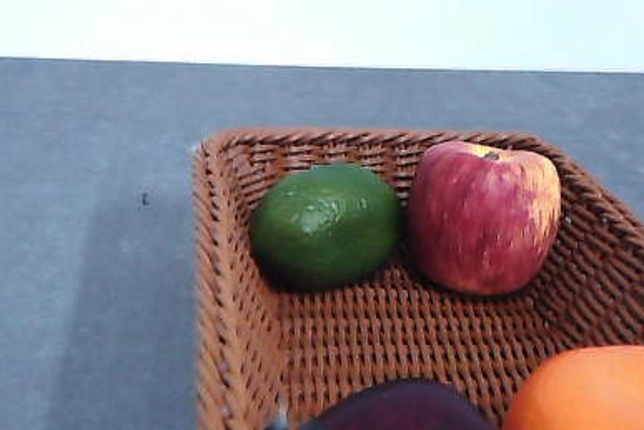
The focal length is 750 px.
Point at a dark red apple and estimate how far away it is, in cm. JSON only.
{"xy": [483, 202], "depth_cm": 33.3}
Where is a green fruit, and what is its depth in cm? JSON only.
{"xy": [323, 230], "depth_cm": 33.7}
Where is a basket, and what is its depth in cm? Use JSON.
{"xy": [501, 344], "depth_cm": 34.1}
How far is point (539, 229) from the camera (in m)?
0.341
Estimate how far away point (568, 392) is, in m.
0.230
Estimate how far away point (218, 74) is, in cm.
69.4
